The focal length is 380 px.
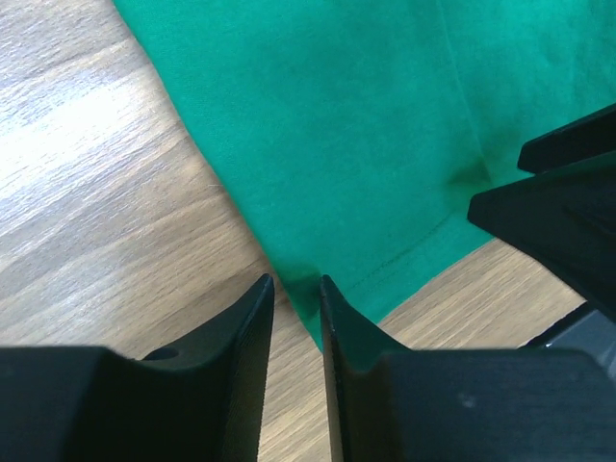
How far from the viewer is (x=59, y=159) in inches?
4.92

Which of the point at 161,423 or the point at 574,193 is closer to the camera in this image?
the point at 161,423

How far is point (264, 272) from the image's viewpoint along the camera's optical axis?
0.525 feet

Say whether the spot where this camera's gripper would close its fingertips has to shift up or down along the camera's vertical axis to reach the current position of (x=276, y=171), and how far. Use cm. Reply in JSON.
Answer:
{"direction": "up", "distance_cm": 4.3}

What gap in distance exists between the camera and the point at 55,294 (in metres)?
0.137

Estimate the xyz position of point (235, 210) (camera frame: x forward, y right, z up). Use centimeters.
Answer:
(14.8, -3.0, 1.0)

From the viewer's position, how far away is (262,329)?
0.360ft

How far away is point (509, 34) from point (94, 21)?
0.159m

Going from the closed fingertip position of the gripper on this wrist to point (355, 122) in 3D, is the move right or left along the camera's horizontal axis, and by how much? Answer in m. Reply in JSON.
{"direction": "right", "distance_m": 0.024}

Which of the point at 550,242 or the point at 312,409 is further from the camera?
the point at 312,409

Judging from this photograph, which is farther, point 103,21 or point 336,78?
point 336,78

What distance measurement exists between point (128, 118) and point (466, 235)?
15.3 centimetres

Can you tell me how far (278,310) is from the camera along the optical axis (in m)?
0.168

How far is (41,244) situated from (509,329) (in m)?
0.234

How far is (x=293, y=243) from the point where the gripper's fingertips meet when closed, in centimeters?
1.7

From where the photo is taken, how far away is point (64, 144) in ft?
0.407

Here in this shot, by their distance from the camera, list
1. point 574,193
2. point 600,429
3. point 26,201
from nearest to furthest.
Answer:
point 600,429
point 574,193
point 26,201

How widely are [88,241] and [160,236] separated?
2.5cm

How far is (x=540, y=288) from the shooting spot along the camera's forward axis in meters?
0.216

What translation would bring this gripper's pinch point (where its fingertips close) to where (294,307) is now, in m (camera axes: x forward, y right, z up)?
(0.016, -0.001, -0.013)

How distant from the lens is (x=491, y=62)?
16.0 centimetres

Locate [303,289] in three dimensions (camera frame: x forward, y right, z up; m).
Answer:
(0.163, -0.003, -0.023)

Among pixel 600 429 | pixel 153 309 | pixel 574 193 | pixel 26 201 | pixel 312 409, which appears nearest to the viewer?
pixel 600 429

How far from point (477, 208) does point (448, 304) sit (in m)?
0.079

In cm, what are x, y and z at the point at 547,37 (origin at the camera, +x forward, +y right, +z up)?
(16.4, 10.4, 8.7)

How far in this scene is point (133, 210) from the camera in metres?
0.137

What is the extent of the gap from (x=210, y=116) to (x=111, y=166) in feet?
0.126
